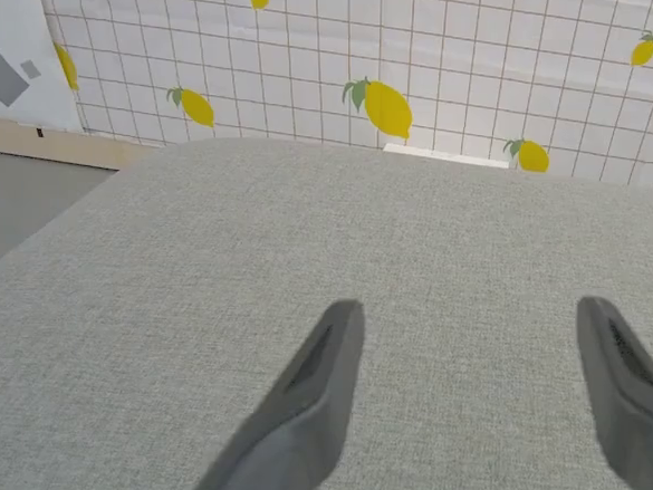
Query: distance between the lemon-print screen at [451, 17] and point [169, 118]? Reply in plain English.
Result: The distance of the lemon-print screen at [451, 17] from point [169, 118] is about 19.9 in.
Query: Find the depth of the lemon-print screen at [451, 17]. Reply in plain English.
Result: The distance from the camera to the lemon-print screen at [451, 17] is 30.7 in.
Query: What's the camera's distance to point [260, 332]? Reply in plain English.
Result: Point [260, 332] lies at roughly 10.4 in from the camera.
Query: What's the camera depth reading for point [13, 486]? Reply in plain English.
Result: Point [13, 486] lies at roughly 8.4 in from the camera.
Query: Please estimate how far point [605, 102] lies from point [260, 332]. Reply in plain English.
Result: As the crow flies, point [605, 102] to point [260, 332] is 28.1 in.
Query: Estimate the camera's range to point [87, 270]. Reply in plain English.
Result: The picture puts point [87, 270] at a depth of 12.6 in.
